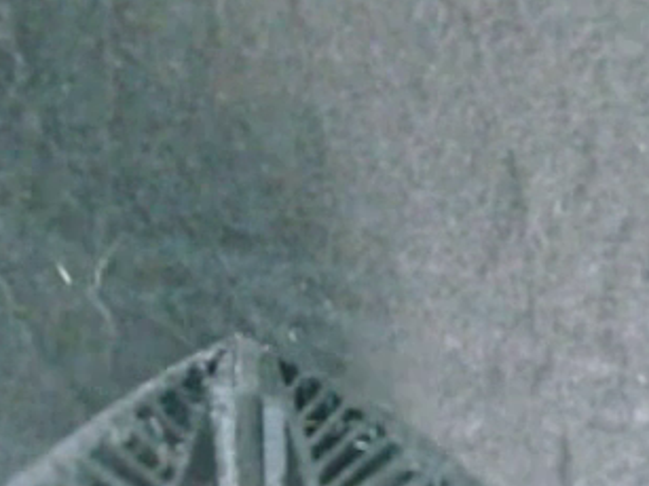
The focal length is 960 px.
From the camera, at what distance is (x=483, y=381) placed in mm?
133

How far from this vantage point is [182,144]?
135 millimetres

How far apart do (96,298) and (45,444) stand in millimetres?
22

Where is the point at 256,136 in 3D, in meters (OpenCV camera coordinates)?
(-0.010, -0.015, 0.134)

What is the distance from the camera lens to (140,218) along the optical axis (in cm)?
13.6

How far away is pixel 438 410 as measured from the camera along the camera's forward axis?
0.134m

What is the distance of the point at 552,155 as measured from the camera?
0.432 feet

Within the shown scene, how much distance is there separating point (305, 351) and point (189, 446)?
0.111 feet

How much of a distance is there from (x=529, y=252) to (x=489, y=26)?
3.1cm

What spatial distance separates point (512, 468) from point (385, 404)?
1.9 cm

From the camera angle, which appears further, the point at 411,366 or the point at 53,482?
the point at 411,366

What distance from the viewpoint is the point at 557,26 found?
131 millimetres

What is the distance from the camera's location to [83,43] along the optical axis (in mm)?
136

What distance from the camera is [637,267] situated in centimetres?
13.1

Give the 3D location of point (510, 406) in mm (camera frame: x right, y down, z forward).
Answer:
(25, 22, 133)

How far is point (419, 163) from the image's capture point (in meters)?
0.133

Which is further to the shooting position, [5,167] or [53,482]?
[5,167]

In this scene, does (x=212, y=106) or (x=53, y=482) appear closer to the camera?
(x=53, y=482)

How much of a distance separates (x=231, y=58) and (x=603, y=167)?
0.053 meters

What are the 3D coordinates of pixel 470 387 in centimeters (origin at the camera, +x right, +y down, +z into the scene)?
(2.0, 2.0, 13.3)

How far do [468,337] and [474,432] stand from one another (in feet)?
0.043
